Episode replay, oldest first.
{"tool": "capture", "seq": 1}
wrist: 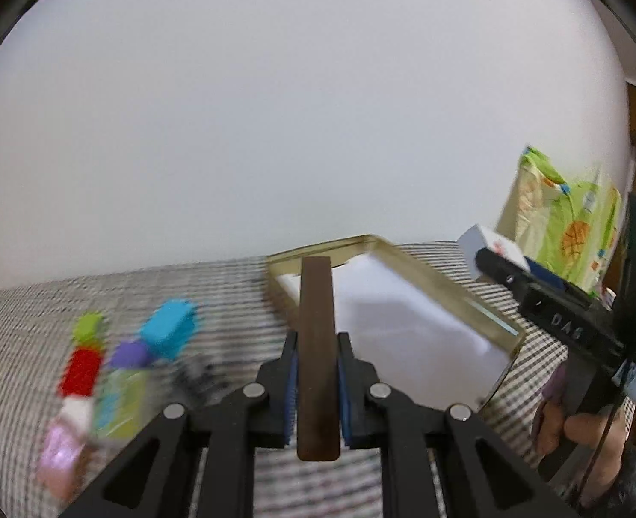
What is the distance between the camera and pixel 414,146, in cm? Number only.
43.9
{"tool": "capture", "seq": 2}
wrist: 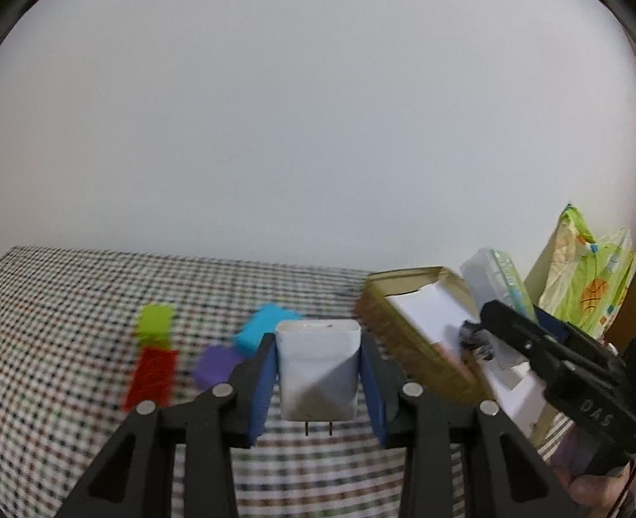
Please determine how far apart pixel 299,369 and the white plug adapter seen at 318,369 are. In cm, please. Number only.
0.9
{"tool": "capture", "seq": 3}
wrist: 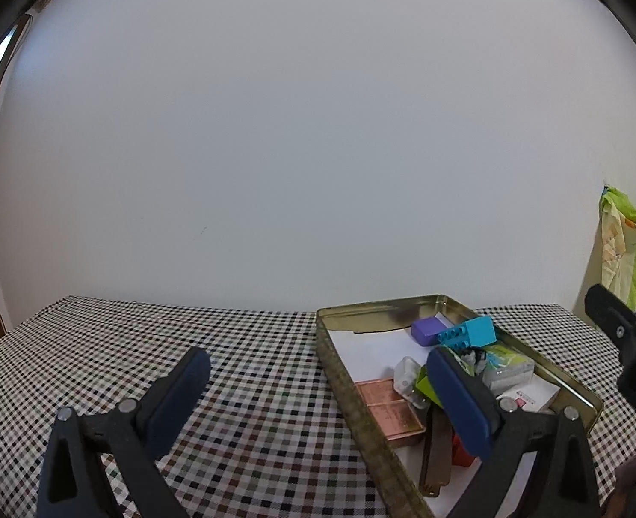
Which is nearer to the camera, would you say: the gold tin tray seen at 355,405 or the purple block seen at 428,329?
gold tin tray
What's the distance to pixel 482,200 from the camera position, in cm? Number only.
41.5
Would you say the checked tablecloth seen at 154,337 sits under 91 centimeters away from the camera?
yes
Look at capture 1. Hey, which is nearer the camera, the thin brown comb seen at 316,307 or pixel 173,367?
thin brown comb seen at 316,307
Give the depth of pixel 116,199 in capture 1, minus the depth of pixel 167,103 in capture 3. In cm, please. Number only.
-6.0
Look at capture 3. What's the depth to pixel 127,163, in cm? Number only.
39.3
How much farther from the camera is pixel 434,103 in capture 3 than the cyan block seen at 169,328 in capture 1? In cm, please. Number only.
14.8
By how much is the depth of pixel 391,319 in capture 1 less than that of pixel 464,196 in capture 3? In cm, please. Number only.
10.2
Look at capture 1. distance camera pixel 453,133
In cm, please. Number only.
43.6
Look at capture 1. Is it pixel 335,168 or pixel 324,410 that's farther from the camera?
pixel 335,168
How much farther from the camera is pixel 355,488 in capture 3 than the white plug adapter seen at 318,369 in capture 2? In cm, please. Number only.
3.6
